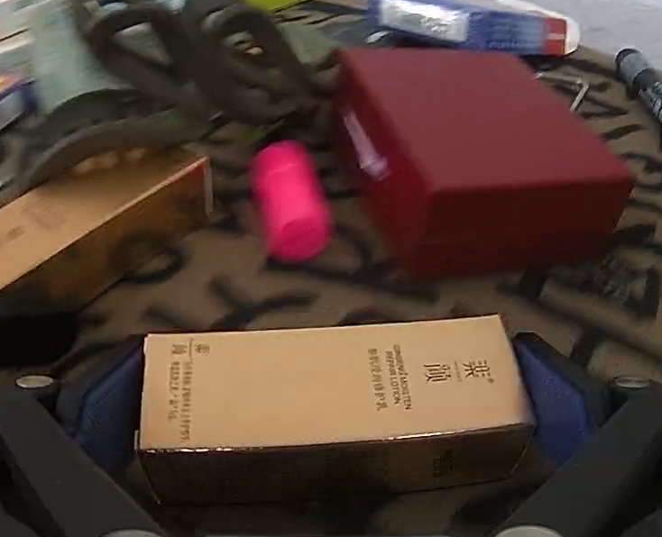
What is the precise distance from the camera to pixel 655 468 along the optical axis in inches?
2.91

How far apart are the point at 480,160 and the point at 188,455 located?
95 mm

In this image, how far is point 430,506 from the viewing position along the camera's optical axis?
11.4 cm

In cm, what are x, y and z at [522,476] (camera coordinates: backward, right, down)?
(-11.6, 3.5, 3.9)

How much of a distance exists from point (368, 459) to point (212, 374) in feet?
0.093

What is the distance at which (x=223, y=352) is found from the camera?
109 mm

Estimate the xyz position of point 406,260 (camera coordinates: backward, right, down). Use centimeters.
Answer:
(-16.4, 1.8, -0.2)

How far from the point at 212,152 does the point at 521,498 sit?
0.486ft

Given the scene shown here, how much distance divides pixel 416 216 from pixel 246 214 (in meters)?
0.057

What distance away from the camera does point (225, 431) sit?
3.96 inches

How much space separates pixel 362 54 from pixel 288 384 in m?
0.115

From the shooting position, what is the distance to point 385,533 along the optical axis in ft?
0.353

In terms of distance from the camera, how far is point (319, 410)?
0.103 metres

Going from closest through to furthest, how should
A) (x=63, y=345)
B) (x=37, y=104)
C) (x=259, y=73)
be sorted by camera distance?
(x=63, y=345)
(x=259, y=73)
(x=37, y=104)

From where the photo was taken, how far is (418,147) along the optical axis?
0.507 feet

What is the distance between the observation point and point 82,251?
6.09 inches

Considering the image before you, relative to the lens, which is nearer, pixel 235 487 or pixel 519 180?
pixel 235 487

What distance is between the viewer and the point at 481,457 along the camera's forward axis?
10.7 cm

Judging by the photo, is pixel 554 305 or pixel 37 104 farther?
pixel 37 104

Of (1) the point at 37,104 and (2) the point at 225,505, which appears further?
(1) the point at 37,104

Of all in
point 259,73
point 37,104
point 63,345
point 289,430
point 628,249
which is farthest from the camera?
point 37,104

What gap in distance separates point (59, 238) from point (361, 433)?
0.091 m

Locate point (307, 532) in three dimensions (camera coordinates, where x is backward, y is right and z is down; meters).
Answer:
(-0.107, -0.004, 0.045)
